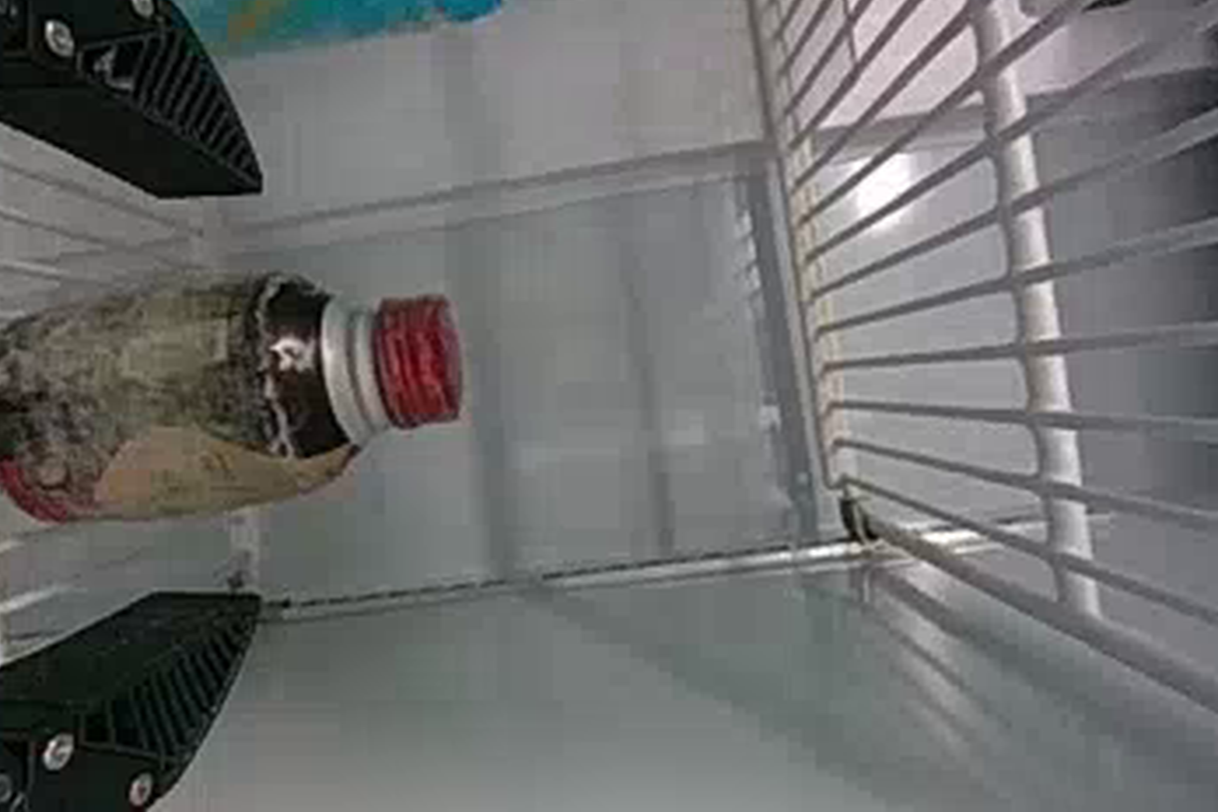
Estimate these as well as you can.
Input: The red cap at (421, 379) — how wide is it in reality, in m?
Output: 0.021 m
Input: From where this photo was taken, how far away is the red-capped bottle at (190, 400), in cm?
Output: 20.0 cm
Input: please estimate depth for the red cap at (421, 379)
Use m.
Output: 0.206 m
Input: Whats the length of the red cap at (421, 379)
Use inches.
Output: 1.3 in
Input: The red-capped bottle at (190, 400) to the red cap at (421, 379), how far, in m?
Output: 0.061 m
